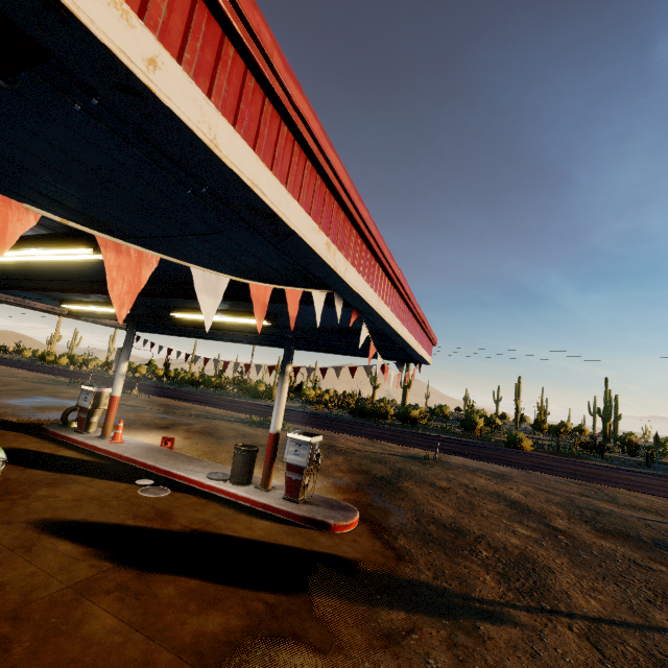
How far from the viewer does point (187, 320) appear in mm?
10375

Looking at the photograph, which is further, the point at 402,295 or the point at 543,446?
the point at 543,446

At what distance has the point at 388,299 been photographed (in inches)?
192

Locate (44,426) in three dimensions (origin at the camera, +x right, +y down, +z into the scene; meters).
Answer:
(-9.69, 3.09, 11.18)

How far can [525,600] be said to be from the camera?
5.41m

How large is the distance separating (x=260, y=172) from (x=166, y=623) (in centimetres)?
500

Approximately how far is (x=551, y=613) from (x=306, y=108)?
24.2 feet

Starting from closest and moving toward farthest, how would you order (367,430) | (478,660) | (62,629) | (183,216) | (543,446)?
(183,216) < (62,629) < (478,660) < (367,430) < (543,446)

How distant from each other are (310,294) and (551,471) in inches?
659

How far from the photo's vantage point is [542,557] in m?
6.96

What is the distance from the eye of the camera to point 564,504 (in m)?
10.7

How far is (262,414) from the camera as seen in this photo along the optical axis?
22.3 metres

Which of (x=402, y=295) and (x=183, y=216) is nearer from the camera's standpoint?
(x=183, y=216)

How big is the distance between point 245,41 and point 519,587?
8.05 metres

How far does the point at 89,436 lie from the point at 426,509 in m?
10.6

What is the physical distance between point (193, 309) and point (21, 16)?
23.9ft

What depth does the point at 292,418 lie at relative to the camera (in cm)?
2291

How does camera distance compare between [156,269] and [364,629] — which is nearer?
[364,629]

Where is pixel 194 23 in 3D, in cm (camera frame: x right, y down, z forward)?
(-62, -137, 147)

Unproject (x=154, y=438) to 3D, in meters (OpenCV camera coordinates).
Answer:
(-6.65, 3.90, 12.41)

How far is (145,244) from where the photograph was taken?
401 cm

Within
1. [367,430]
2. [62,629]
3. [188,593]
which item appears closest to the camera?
[62,629]

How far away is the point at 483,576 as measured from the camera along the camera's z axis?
599 cm
